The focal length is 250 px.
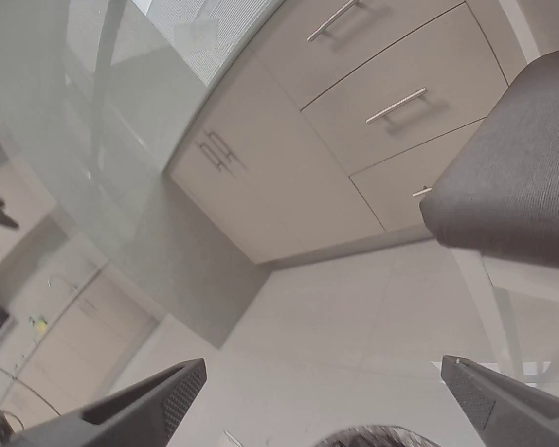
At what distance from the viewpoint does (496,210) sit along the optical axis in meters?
0.094

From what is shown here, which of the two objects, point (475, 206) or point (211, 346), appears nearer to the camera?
point (475, 206)

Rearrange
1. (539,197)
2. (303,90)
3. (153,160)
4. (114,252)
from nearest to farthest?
(539,197), (303,90), (114,252), (153,160)

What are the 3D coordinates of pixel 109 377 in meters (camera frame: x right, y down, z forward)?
(-1.593, 1.340, 1.856)

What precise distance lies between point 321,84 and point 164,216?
35.56 inches

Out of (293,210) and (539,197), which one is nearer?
(539,197)

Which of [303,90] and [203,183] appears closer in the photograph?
[303,90]

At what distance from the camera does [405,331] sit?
0.548 metres

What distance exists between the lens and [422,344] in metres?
0.485

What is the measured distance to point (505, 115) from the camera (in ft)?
0.502

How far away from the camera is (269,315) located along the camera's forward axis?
1.070 metres

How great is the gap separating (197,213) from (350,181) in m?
0.814

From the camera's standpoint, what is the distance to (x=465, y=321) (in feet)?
1.454

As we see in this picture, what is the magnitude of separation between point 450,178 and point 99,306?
104.87 inches

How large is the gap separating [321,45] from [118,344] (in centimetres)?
263.5

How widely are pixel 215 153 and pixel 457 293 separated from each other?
89.5 cm

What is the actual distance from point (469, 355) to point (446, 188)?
18.92 inches

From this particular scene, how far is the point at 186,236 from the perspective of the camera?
1.175 metres

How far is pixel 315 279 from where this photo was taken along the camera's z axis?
1.042 metres

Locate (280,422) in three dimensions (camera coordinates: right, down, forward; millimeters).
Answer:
(-14, 542, 579)

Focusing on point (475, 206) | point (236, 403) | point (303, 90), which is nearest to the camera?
point (475, 206)

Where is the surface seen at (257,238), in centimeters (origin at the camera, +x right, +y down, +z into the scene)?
(-10.1, 6.6, 116.3)

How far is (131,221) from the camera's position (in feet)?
3.418
